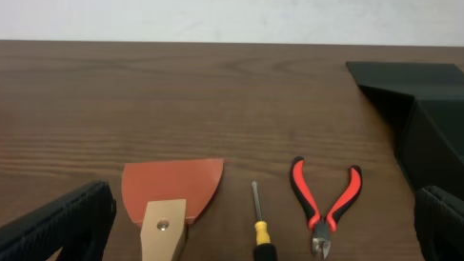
### Tell me the horizontal and vertical moves to align the end effector with the wooden handle @ (163, 227).
86 millimetres to the left, then 143 millimetres down.

### Still short of the wooden handle @ (163, 227) after the jaws advance 50 millimetres straight ahead? Answer yes or no.
Yes.

